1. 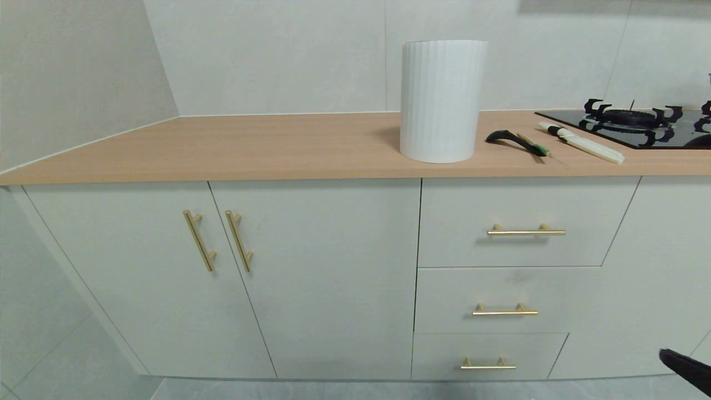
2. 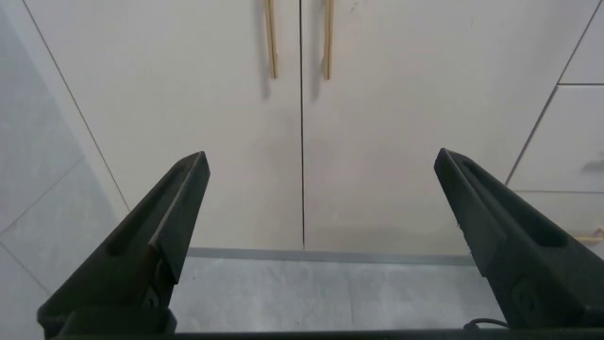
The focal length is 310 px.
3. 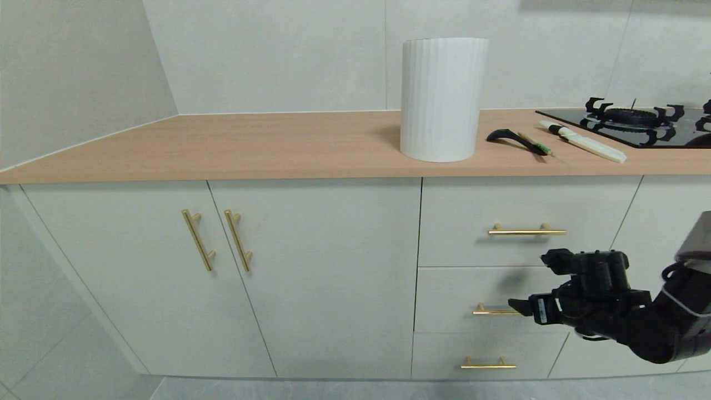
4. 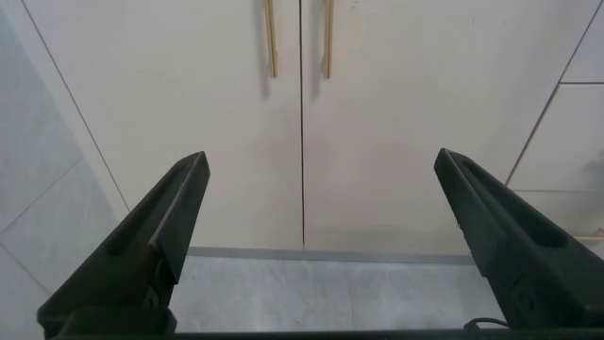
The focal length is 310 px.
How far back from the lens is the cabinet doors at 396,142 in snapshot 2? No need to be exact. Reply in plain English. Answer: The distance between the lens and the cabinet doors at 396,142 in snapshot 2 is 55 cm.
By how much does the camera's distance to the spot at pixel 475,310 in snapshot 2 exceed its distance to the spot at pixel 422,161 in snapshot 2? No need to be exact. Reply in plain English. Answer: The spot at pixel 475,310 in snapshot 2 sits deeper in the scene than the spot at pixel 422,161 in snapshot 2, by 17 cm.
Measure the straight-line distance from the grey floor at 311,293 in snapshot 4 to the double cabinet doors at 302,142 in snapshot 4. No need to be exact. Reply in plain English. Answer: Going straight from the grey floor at 311,293 in snapshot 4 to the double cabinet doors at 302,142 in snapshot 4 covers 42 cm.
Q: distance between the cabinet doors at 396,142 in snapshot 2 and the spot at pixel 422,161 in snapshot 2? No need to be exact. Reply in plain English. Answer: In the real scene, the cabinet doors at 396,142 in snapshot 2 and the spot at pixel 422,161 in snapshot 2 are separated by 7 cm, point to point.
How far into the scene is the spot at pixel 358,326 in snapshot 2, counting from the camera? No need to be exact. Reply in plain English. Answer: The distance from the camera to the spot at pixel 358,326 in snapshot 2 comes out to 72 cm.
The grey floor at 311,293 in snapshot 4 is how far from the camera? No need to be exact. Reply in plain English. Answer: Along the camera's viewing axis, the grey floor at 311,293 in snapshot 4 is 78 cm out.
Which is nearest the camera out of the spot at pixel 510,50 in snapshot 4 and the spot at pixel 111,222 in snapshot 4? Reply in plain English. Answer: Of the two, the spot at pixel 510,50 in snapshot 4 and the spot at pixel 111,222 in snapshot 4, the one nearest the camera is the spot at pixel 510,50 in snapshot 4.
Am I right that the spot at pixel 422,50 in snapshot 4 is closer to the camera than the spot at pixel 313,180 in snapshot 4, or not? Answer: Yes
